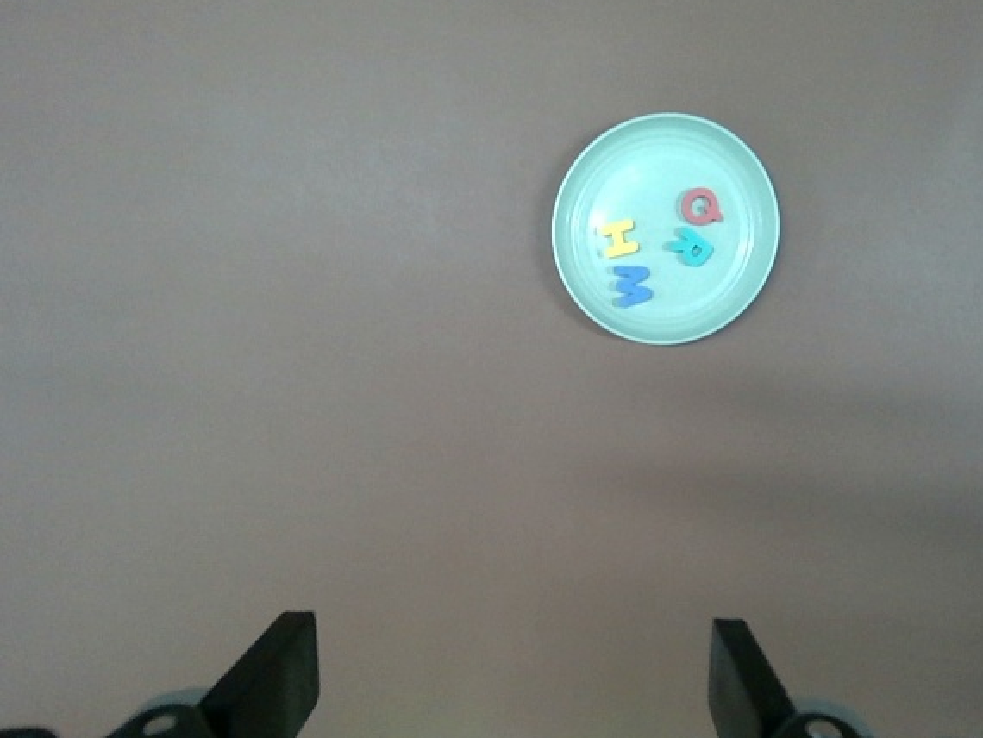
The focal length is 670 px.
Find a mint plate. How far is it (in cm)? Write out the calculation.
Location: (725, 297)
Edges: (614, 126), (717, 332)
Apparent size = sqrt((717 - 614)**2 + (332 - 126)**2) = 230 px
Real size ~ 20.2 cm
Distance = focal length * real size / apparent size = 670 * 20.2 / 230 = 58.8 cm
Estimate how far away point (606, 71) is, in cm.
59.1
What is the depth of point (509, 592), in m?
0.69
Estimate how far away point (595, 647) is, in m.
0.69
